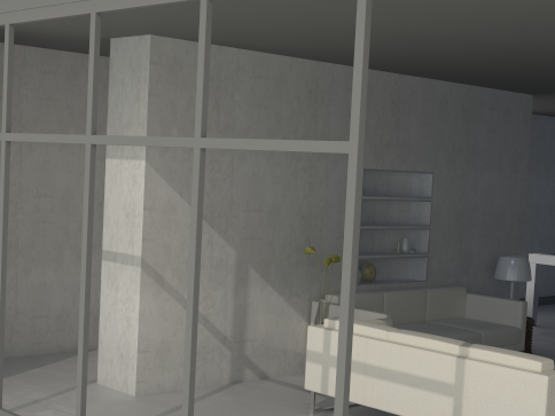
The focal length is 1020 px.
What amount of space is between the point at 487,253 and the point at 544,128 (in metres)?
3.99

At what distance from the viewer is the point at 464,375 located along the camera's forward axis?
588cm

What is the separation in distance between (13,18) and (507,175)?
5402 mm

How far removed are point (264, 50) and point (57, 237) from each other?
239 cm

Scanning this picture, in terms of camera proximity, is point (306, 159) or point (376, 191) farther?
point (376, 191)

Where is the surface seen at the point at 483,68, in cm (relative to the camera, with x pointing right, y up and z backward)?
(160, 109, -791)

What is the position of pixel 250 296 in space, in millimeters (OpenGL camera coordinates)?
(-205, -674, -7749)

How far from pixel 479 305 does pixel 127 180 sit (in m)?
3.63

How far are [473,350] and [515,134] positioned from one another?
449 centimetres

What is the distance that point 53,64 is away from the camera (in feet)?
27.3

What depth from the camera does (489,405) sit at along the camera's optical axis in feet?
18.9

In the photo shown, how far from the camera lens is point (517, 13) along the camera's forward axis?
17.1 feet

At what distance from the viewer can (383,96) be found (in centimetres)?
862

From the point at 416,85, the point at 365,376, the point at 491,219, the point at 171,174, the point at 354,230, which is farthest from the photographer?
the point at 491,219

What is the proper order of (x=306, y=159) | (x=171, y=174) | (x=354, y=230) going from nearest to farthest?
(x=354, y=230) → (x=171, y=174) → (x=306, y=159)

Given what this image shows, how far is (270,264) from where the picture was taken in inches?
310

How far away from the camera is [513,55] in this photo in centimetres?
700

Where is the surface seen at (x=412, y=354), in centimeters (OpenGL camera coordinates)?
(82, -90, -618)

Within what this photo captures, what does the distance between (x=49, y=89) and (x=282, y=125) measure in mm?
1969

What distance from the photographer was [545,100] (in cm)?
1069

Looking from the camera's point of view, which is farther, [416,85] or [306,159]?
[416,85]

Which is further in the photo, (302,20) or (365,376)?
(365,376)

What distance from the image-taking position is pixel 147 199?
23.1ft
